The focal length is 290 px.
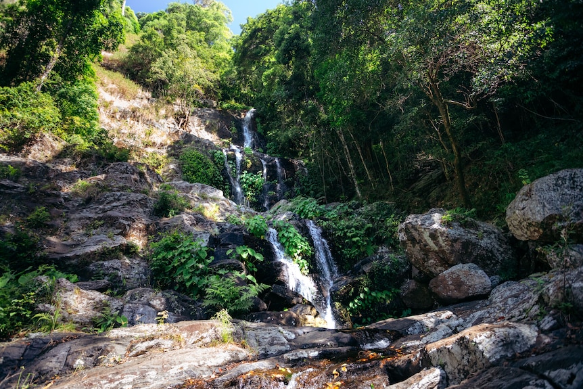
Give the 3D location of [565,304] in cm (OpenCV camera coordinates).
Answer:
(250, 100, 268)

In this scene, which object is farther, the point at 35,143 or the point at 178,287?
the point at 35,143

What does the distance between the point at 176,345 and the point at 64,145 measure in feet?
35.0

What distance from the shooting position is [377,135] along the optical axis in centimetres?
1407

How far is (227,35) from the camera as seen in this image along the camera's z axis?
37.3 meters

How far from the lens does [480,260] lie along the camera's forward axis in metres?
7.17

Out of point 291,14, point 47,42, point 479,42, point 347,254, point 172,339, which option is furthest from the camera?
point 291,14

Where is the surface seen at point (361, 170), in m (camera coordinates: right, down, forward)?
(3.80, -1.28, 15.98)

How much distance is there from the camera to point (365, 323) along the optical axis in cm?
834

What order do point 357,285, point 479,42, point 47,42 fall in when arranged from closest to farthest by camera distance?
point 479,42, point 357,285, point 47,42

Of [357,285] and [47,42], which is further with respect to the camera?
[47,42]

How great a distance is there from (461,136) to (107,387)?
11685 millimetres

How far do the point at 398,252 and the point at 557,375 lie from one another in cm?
781

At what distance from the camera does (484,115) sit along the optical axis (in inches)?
378

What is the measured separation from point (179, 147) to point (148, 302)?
43.5 feet

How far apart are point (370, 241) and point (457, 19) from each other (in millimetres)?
6955

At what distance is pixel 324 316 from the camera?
8.64 m

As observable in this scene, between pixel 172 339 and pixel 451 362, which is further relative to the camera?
pixel 172 339

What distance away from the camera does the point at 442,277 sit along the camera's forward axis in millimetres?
7246

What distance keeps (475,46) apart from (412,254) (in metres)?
5.66

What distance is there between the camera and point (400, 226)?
8.65 metres

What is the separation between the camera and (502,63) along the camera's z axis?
6.89m

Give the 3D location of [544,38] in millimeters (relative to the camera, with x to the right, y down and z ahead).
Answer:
(5573, -3438, 6477)
